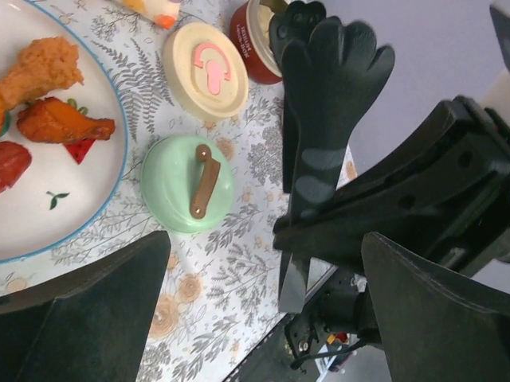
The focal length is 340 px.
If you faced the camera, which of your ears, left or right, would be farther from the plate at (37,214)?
left
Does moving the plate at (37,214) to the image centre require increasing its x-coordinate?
yes
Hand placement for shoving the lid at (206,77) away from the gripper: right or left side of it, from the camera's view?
right
